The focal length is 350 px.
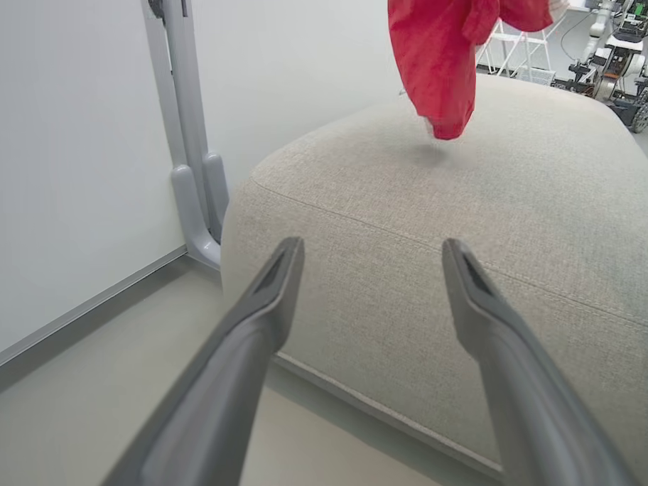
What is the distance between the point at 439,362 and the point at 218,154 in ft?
1.873

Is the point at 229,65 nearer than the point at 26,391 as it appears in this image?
No

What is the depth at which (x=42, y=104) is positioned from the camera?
45.5cm

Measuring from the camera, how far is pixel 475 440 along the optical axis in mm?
334

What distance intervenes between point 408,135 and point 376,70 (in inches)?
30.26

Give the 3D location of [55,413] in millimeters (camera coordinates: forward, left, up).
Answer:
(460, 346, -221)

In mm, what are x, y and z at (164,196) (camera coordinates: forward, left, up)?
(645, 278, 82)

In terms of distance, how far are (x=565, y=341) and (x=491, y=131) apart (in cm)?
30.7

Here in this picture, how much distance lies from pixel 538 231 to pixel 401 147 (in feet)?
0.603

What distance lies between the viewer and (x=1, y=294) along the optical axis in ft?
1.605

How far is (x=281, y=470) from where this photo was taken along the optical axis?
1.371 feet

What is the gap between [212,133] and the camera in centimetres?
67.5

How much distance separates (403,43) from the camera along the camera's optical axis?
1.086ft

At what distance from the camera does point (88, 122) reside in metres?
0.505

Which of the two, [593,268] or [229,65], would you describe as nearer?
[593,268]

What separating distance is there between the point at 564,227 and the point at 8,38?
0.625 m

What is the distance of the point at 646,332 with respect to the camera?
0.243m

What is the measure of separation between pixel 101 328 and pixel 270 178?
41.6 cm

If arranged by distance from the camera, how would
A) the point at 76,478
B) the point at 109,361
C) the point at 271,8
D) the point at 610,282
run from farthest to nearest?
the point at 271,8 > the point at 109,361 > the point at 76,478 > the point at 610,282

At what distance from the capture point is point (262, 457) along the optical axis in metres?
0.430

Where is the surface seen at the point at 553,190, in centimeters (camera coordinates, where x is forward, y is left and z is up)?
(35.0, -24.8, 5.8)

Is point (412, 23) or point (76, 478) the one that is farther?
point (76, 478)

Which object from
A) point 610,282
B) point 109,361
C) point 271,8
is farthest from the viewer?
point 271,8
